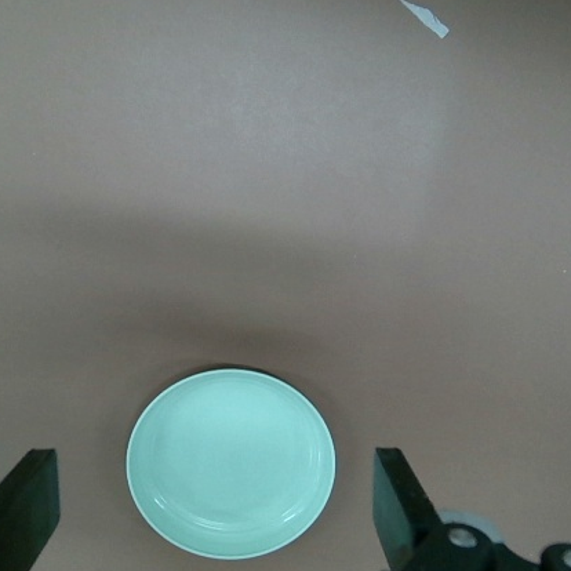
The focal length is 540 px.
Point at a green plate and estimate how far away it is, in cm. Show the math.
Position in the image: (229, 451)
Opposite edges: (127, 464), (334, 464)
Apparent size = 334 - 127 = 207 px
True size: about 19.7 cm
Depth = focal length * true size / apparent size = 540 * 19.7 / 207 = 51.4 cm
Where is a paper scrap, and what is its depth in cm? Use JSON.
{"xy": [422, 14], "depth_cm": 46.0}
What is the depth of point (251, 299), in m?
0.50
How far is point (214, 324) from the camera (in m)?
0.51
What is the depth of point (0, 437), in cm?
52.3
